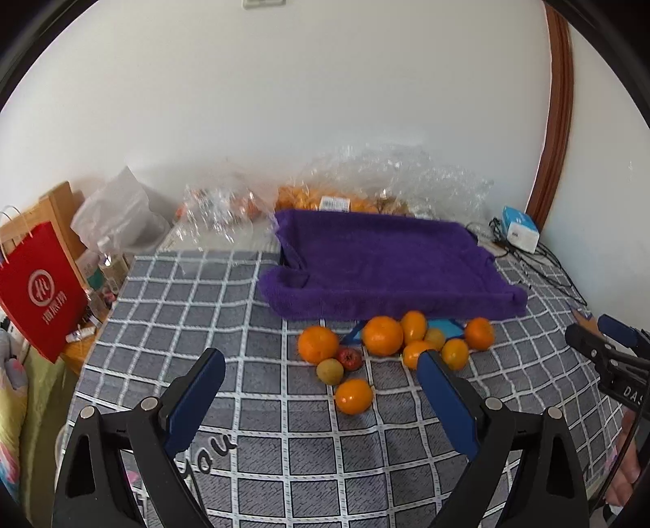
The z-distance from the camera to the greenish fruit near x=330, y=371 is 8.4in.
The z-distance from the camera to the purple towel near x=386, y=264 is 14.3in.
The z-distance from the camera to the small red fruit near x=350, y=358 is 9.0in.
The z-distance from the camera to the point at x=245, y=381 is 8.4in.
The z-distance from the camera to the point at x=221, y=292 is 12.0in.
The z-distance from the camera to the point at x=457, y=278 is 13.6in.
